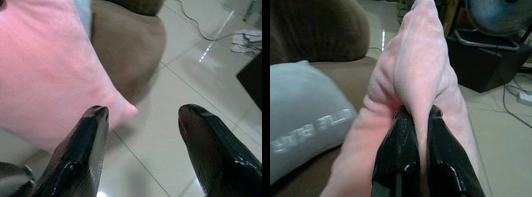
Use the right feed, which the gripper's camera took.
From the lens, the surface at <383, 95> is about 5 inches away.
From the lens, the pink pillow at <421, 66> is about 4 inches away.
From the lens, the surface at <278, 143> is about 10 inches away.
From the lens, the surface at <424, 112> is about 3 inches away.
